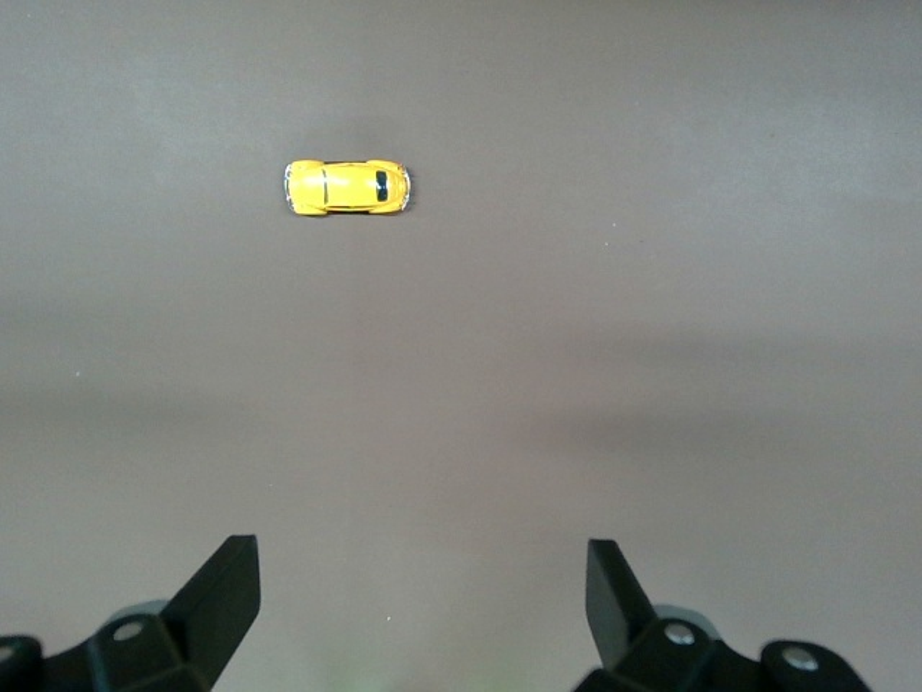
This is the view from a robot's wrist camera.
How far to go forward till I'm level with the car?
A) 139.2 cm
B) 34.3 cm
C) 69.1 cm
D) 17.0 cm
B

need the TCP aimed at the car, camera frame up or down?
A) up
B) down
A

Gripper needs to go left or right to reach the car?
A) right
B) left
B

